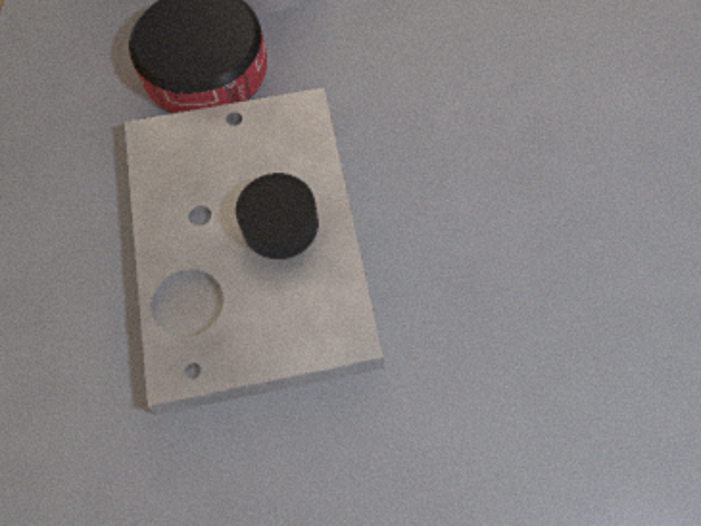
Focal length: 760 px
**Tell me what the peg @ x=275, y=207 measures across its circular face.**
1.8 inches

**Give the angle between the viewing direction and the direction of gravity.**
24 degrees

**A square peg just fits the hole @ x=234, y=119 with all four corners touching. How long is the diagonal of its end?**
0.4 inches

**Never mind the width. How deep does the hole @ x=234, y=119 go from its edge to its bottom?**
0.4 inches

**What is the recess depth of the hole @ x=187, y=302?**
0.4 inches

